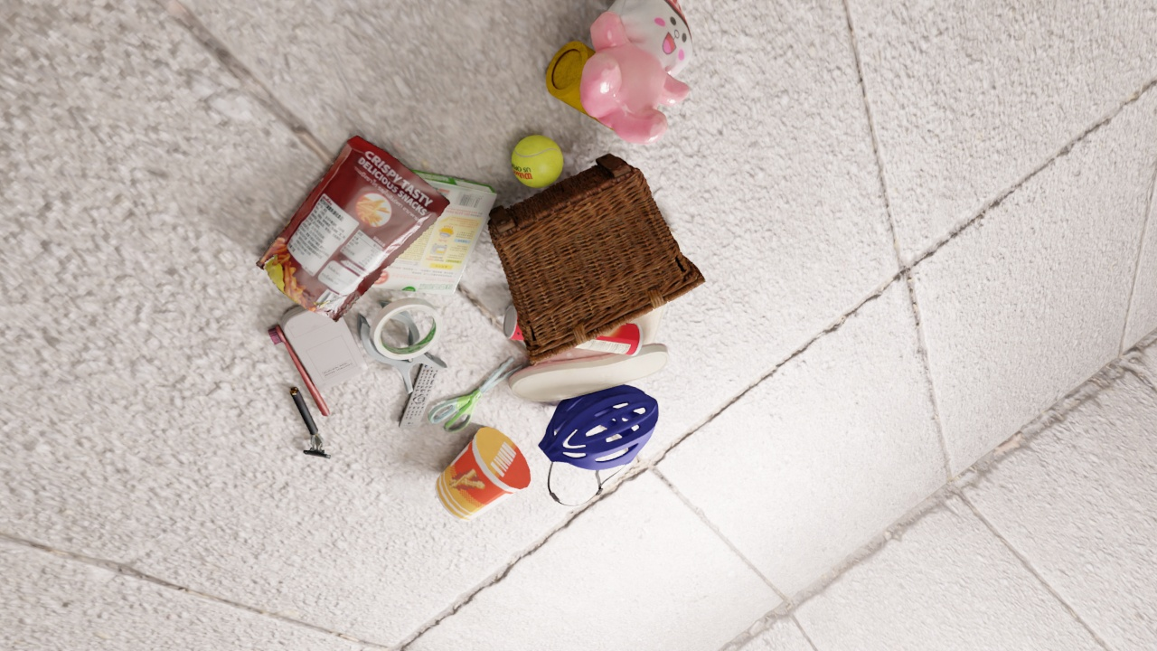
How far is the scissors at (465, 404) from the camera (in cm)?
133.8
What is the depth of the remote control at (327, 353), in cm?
111.1
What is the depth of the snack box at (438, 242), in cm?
106.6
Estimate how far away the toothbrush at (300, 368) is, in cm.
113.0
